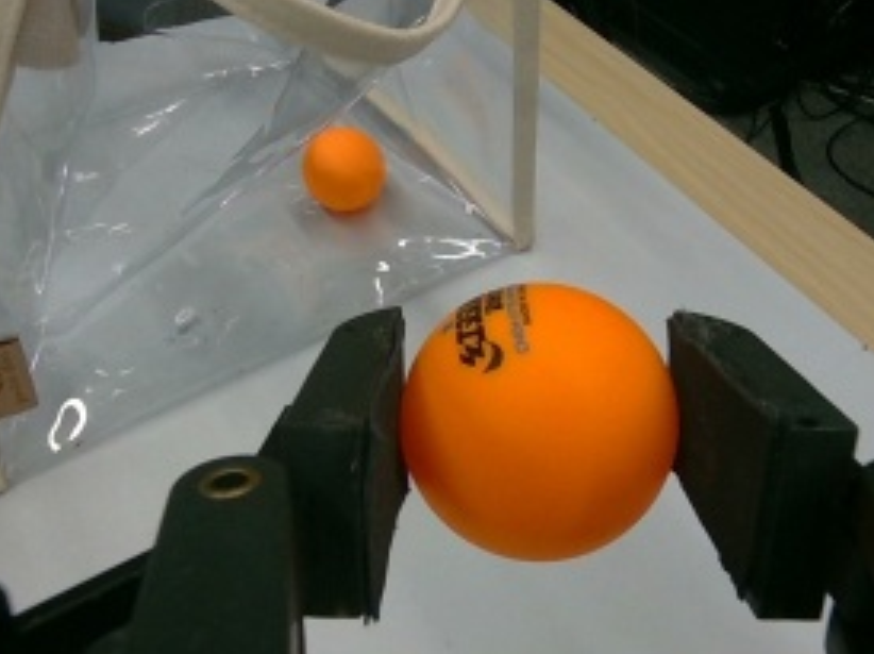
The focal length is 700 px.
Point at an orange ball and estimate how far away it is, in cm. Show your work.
Position in the image: (540, 419)
Endpoints: (403, 421), (677, 421)
Apparent span = 677 - 403 = 274 px
Real span ≈ 3.5 cm
Depth = focal length · real span / apparent span = 700 · 3.5 / 274 = 8.9 cm
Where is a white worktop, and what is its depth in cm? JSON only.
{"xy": [604, 626], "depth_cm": 23.7}
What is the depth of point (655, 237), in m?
0.362
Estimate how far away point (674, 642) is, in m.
0.235
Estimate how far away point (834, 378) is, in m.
0.313
